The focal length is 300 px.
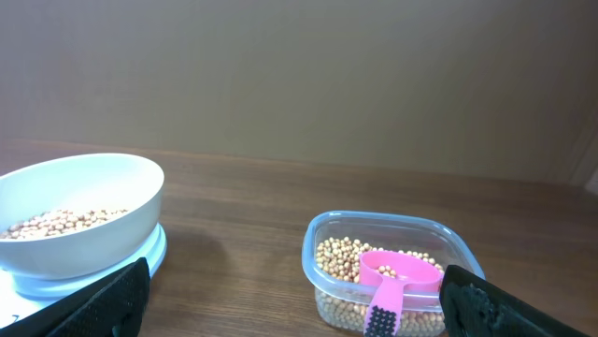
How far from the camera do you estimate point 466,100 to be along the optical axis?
0.56 m

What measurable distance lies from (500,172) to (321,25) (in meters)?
0.47

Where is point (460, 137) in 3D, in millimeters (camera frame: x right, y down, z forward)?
(324, -61, 595)

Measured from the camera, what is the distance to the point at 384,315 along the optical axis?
0.20 meters

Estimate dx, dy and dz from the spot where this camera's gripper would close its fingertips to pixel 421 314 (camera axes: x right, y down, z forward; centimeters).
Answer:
(10.7, 8.9, 16.1)

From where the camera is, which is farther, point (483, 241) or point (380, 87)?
point (380, 87)

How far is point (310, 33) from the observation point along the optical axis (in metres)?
0.54

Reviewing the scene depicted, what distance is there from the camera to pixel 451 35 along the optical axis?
520 millimetres

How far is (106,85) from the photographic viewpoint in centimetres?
60.4

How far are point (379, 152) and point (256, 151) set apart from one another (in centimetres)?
25.6

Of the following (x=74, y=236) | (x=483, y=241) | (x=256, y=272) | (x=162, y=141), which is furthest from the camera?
(x=162, y=141)

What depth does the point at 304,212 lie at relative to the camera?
46.6cm

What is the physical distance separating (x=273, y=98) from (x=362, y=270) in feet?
1.31

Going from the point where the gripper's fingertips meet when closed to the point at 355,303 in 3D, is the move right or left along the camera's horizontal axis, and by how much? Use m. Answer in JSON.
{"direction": "right", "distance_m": 0.052}

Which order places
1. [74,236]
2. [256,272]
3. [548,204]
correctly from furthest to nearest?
1. [548,204]
2. [256,272]
3. [74,236]

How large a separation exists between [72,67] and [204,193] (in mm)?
389

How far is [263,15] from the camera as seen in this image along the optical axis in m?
0.53

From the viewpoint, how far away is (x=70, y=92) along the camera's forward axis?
0.62 metres

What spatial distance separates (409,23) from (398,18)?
0.02 m

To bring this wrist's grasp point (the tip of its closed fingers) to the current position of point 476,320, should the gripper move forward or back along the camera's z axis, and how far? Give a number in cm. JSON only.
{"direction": "back", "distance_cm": 1.8}

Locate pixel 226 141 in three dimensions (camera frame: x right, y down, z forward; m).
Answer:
(-0.146, -0.055, 0.636)

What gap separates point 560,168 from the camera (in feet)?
1.99

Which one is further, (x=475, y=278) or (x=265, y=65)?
(x=265, y=65)

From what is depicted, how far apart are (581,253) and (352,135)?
38.8cm

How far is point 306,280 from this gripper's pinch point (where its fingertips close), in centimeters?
26.6

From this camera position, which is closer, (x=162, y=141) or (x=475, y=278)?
(x=475, y=278)

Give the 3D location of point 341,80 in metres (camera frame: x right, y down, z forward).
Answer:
(0.085, -0.163, 0.567)
